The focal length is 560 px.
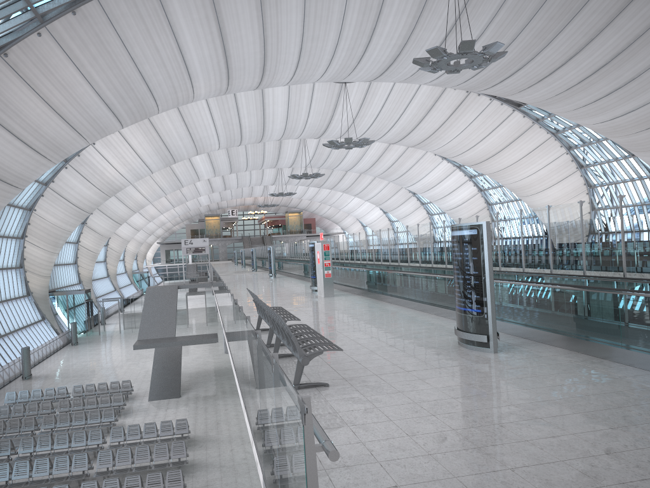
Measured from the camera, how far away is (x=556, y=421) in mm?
4942

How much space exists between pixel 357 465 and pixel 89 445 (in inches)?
694

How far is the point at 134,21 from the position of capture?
24.2m

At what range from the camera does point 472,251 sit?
26.9 feet

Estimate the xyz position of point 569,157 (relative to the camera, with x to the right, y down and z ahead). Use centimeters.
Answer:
(2177, -767, 5020)

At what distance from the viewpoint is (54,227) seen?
4436cm

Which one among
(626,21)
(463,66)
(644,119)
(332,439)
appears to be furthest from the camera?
(644,119)

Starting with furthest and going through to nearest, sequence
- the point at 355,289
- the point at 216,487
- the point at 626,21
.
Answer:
the point at 626,21, the point at 355,289, the point at 216,487

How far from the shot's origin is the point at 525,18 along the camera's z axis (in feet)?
95.3

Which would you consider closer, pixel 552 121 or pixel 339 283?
pixel 339 283

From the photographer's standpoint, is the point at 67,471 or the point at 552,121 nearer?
the point at 67,471

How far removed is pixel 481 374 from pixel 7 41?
2319 cm

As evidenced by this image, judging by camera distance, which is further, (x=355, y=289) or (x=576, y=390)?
(x=355, y=289)

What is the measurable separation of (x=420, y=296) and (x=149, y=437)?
11.5m

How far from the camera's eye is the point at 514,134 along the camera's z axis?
162 ft

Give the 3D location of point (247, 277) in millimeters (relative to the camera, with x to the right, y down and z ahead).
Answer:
(-4878, 2148, 35603)

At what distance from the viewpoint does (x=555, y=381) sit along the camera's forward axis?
20.6ft

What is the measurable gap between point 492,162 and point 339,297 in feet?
129

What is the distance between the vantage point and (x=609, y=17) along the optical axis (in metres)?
29.1

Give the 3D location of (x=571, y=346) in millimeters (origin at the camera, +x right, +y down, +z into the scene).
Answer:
(3448, 1433, 7870)

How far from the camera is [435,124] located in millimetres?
49146

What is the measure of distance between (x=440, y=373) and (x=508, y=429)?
7.10 ft

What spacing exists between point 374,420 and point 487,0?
27.5 m
